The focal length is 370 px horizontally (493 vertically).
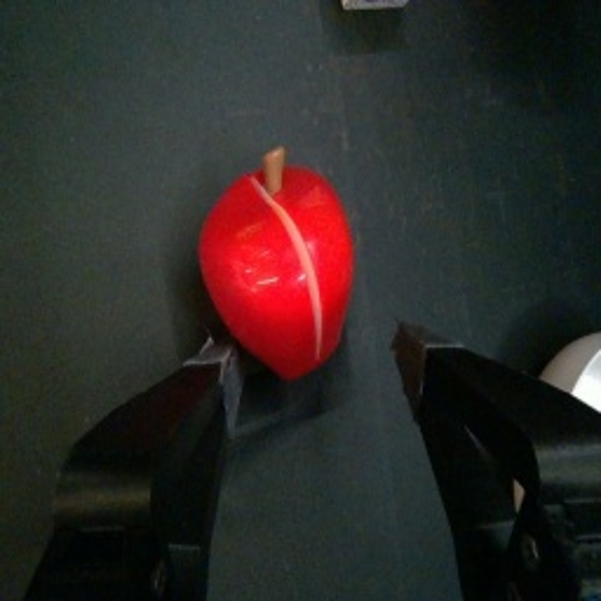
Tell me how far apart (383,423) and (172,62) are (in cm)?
17.2

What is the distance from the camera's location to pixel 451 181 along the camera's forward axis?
22.4 cm

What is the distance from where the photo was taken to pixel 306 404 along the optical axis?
0.603 feet

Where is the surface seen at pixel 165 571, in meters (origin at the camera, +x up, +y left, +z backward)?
(-0.042, 0.028, -0.076)

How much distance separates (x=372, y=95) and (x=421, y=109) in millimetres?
34

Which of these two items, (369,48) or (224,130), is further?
(369,48)

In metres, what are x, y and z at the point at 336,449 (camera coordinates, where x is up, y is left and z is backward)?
(-0.056, -0.019, -0.188)

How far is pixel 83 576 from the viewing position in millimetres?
65

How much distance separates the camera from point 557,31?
0.877ft

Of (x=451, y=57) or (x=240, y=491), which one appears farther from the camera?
(x=451, y=57)

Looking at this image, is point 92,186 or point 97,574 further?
point 92,186

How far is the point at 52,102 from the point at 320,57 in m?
0.130

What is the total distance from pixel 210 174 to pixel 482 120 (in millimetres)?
177

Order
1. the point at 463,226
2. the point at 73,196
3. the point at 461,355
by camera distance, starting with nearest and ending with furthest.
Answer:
the point at 461,355, the point at 73,196, the point at 463,226

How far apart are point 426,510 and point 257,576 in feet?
0.313

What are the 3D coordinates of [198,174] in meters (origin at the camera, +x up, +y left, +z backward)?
(0.045, 0.048, -0.174)

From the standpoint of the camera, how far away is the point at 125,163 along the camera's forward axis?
0.163 m

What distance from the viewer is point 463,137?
0.755 ft

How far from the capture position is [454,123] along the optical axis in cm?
22.8

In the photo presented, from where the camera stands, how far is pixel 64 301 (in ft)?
0.496

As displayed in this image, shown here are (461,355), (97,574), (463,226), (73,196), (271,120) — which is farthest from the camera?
(463,226)

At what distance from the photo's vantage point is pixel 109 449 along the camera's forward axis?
0.244 feet

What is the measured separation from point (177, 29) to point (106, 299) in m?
0.102
